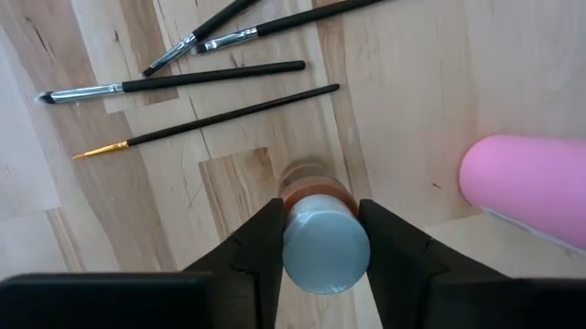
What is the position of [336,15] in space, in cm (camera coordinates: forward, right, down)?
(17.1, 2.4, -8.8)

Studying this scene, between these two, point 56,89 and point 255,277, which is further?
point 56,89

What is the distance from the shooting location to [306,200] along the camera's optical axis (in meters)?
0.100

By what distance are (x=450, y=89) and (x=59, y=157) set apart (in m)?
0.240

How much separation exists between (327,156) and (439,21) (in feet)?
0.342

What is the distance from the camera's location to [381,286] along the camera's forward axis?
0.085m

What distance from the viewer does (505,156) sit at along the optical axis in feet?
0.511

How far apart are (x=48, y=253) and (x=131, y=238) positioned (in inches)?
2.08

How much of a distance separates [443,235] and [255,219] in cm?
15.7

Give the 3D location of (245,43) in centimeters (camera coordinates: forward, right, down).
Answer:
(17.1, -2.8, -7.2)

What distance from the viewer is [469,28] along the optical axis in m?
0.176

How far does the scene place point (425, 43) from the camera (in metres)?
0.176

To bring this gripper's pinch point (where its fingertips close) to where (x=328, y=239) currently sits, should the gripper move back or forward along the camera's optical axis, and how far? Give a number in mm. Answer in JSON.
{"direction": "back", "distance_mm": 23}

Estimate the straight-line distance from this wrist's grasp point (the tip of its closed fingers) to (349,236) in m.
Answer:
0.024

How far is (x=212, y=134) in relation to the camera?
178mm

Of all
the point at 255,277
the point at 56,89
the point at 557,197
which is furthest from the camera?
the point at 56,89

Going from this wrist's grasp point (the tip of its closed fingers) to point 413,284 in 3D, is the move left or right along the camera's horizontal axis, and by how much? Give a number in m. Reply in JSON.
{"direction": "right", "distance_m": 0.017}

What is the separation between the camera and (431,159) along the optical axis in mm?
187

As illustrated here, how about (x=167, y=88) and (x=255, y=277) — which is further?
(x=167, y=88)

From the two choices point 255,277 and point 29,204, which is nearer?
point 255,277

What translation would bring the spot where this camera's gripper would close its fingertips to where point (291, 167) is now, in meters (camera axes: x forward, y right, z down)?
(0.074, -0.012, -0.019)

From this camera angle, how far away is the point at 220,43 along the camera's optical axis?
0.168 metres

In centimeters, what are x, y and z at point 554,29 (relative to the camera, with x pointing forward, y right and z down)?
(17.9, 15.8, -8.4)

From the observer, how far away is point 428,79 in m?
0.180

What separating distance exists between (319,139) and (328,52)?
0.169 ft

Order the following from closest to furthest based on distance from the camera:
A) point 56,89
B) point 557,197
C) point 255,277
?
point 255,277 → point 557,197 → point 56,89
